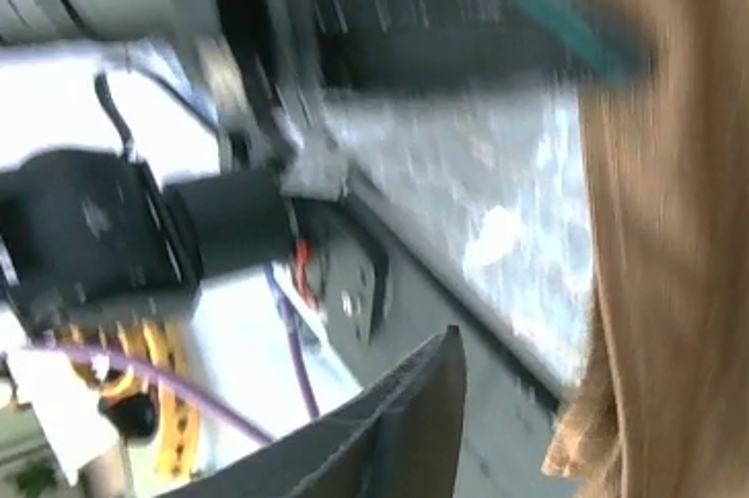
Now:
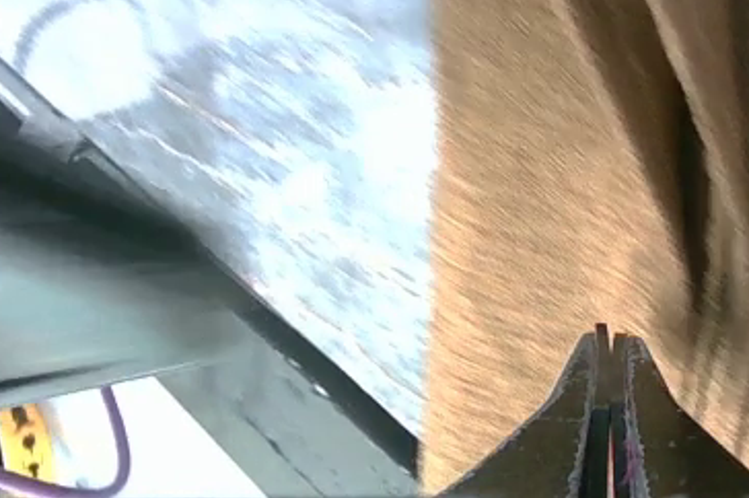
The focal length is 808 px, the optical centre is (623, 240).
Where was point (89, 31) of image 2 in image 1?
hidden
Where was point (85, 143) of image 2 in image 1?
[360, 175]
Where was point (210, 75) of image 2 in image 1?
[535, 144]
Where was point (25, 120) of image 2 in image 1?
[297, 145]
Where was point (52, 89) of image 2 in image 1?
[342, 125]
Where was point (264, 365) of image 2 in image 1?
[497, 394]
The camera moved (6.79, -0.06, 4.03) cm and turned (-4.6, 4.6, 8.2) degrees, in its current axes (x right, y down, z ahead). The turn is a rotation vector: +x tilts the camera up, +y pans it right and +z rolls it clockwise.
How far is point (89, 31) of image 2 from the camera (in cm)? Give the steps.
Match in image 1: hidden, so can't triangulate
Depth by eye ≈ 30.3 cm
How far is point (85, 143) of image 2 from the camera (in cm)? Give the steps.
Match in image 1: (360, 175)
Lens distortion: too large to triangulate
Depth by eye ≈ 35.8 cm
